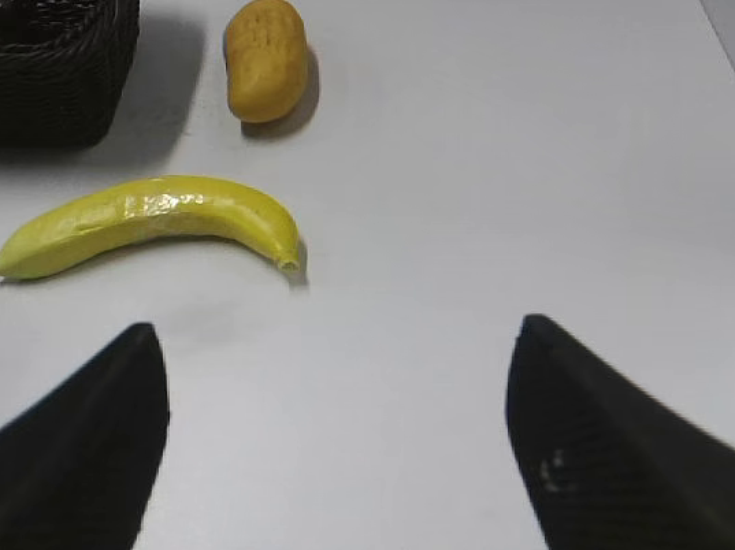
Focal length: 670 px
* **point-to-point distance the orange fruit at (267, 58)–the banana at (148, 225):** 15.3 centimeters
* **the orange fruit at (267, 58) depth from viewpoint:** 47.5 centimeters
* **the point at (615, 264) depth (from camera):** 42.0 centimeters
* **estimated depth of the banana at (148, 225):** 41.4 centimeters
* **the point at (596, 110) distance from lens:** 50.3 centimeters
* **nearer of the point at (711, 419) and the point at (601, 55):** the point at (711, 419)
